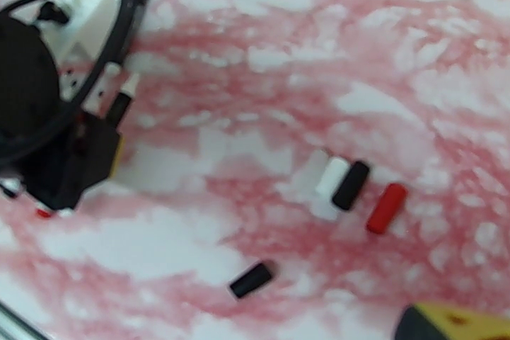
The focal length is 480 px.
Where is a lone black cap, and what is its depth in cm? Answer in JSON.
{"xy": [254, 280], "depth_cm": 32.2}
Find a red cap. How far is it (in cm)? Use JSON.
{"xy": [385, 207], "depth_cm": 31.4}
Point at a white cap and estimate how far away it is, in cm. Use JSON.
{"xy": [329, 185], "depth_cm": 33.7}
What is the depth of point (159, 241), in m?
0.364
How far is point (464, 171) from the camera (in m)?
0.318
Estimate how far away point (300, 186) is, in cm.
35.4
